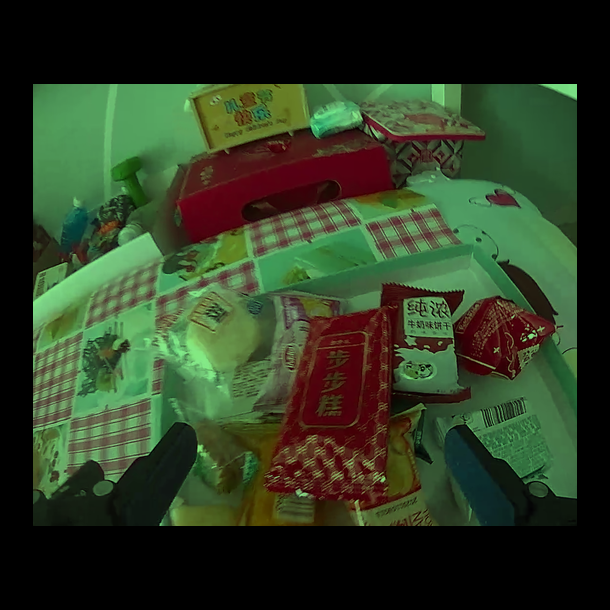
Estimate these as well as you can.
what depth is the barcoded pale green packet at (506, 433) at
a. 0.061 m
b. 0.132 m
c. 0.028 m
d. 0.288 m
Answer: b
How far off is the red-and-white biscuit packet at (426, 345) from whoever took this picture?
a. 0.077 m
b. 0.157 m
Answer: b
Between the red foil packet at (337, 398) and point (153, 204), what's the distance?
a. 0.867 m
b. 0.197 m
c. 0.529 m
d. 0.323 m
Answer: c
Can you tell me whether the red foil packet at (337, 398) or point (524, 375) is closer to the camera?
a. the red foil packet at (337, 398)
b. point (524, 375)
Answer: a
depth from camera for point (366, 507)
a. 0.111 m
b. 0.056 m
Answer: a
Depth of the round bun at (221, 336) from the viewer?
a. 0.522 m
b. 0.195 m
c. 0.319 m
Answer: b
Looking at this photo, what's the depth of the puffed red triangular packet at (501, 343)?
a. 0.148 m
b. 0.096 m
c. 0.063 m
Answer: a
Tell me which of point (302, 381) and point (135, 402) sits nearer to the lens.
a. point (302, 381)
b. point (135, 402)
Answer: a
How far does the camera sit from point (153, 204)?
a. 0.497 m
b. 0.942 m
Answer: a
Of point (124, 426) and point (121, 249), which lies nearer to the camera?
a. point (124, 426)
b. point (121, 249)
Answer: a
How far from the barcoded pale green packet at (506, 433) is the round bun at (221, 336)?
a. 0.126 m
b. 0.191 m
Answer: b
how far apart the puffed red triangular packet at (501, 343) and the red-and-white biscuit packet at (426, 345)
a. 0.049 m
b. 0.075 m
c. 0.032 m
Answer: a
